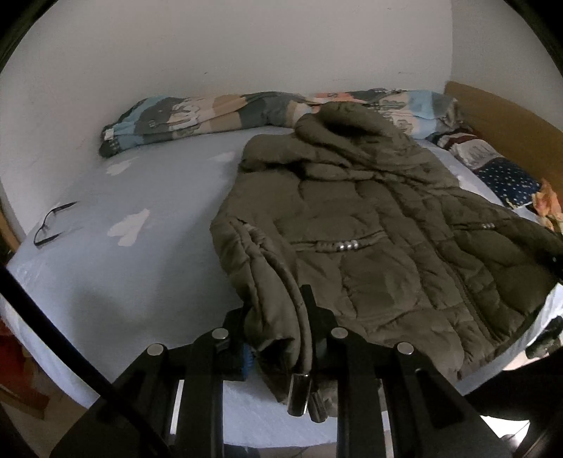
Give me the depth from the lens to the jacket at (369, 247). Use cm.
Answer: 23 centimetres
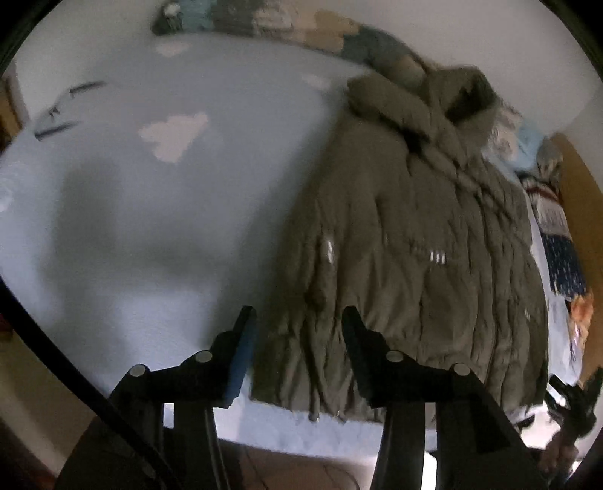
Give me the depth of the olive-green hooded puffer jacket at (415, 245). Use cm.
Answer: 21 centimetres
